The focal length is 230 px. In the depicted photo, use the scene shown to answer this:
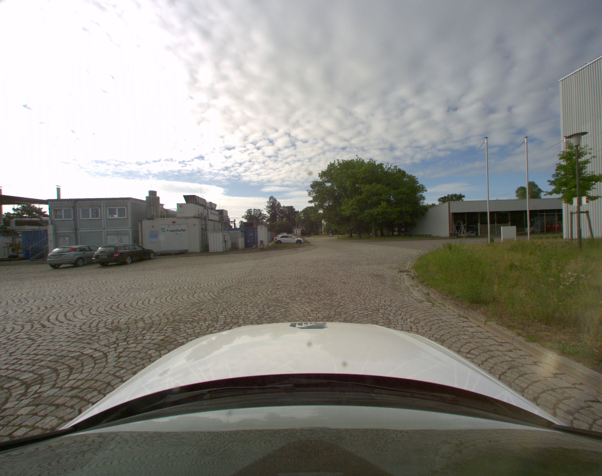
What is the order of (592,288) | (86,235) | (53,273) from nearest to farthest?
(592,288), (53,273), (86,235)

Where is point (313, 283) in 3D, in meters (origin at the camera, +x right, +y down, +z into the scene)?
(0.26, 1.44, 7.08)

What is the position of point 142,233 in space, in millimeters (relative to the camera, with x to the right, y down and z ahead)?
(-16179, -288, 22458)

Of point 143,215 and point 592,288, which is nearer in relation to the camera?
point 592,288

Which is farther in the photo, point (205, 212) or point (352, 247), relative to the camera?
point (205, 212)

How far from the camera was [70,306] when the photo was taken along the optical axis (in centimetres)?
511

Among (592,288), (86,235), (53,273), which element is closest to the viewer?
(592,288)

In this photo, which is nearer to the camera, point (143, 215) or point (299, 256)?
point (299, 256)

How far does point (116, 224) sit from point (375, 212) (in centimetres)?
3178

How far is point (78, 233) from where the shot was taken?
21958mm

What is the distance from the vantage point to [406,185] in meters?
39.9

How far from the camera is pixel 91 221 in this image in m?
22.1

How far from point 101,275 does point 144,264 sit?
4.65 m

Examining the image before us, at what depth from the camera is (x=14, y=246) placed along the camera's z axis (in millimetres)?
25528

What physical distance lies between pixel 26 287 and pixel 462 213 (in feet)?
174

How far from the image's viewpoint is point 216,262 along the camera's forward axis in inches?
621

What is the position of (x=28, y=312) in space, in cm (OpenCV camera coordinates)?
(-588, 158, 478)

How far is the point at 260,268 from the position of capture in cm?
1090

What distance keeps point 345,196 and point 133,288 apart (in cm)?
4026

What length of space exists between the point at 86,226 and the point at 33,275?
11.3 meters

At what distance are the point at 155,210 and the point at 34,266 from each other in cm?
932

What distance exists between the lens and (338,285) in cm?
687

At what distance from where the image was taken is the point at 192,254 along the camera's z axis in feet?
70.5
